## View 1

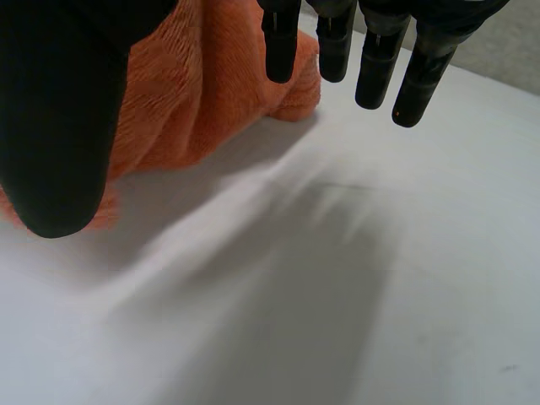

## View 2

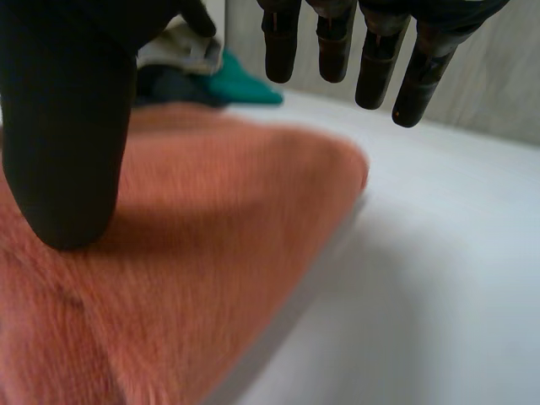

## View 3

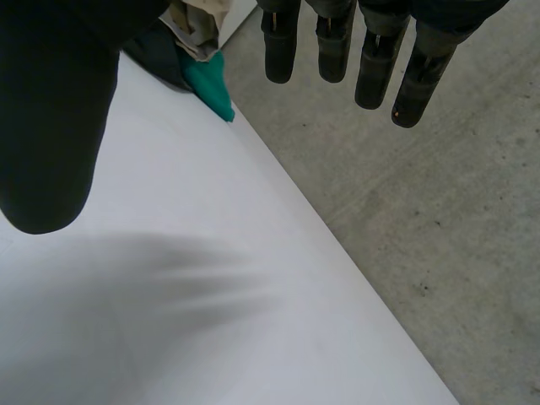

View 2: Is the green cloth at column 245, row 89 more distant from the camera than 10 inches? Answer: Yes
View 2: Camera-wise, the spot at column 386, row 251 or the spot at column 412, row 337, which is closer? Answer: spot at column 412, row 337
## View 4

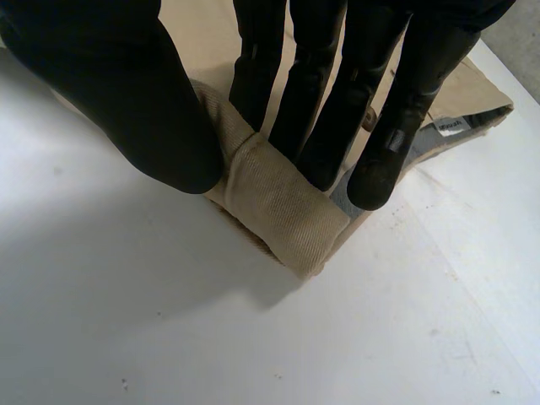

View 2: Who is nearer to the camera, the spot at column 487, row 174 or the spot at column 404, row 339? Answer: spot at column 404, row 339
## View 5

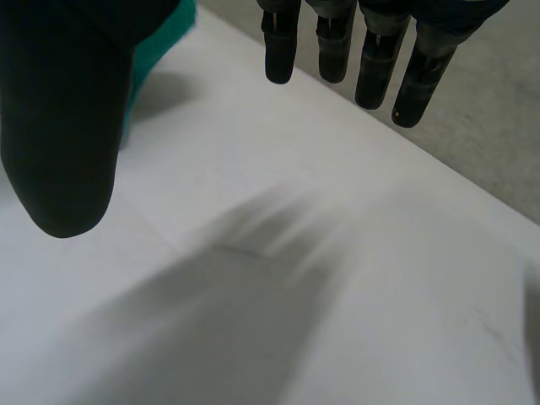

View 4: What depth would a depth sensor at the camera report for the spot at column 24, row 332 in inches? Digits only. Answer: 3.7
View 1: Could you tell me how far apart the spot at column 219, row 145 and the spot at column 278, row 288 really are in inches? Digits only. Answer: 5.3
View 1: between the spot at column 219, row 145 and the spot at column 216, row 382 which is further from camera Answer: spot at column 219, row 145
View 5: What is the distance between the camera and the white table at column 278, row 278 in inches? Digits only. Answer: 8.6
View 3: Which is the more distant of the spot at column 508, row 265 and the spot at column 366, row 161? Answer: spot at column 366, row 161
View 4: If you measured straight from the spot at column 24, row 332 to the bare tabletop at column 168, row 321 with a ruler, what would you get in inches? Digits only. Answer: 1.6
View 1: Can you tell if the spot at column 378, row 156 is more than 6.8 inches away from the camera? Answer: Yes
